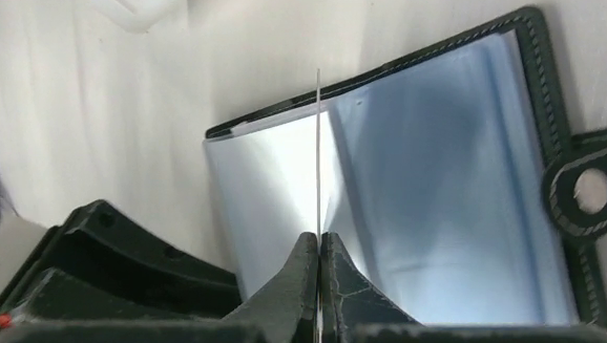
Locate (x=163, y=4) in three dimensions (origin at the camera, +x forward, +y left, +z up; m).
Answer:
(0.215, 0.064, 0.077)

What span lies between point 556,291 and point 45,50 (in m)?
0.391

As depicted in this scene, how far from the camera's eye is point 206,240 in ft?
0.906

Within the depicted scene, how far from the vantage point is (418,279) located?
16.8 cm

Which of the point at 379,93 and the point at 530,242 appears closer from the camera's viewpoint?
the point at 530,242

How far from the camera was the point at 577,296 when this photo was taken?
13.7cm

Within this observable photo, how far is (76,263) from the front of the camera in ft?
0.639

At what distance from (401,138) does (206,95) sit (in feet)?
0.414

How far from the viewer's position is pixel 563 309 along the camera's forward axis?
0.453 feet

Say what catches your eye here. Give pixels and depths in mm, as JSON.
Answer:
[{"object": "grey credit card", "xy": [317, 146], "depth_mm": 188}, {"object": "black card holder", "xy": [447, 177], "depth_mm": 155}]

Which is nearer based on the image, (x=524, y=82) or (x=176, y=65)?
(x=524, y=82)

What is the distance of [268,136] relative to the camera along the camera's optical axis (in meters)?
0.202

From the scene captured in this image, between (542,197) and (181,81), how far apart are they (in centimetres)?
20.0

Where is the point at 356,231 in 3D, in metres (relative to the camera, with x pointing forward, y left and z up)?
(0.183, -0.022, -0.024)

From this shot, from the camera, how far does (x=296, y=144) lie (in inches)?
7.61

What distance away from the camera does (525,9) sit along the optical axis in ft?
0.450

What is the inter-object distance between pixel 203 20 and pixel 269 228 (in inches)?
4.51

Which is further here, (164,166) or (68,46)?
(68,46)
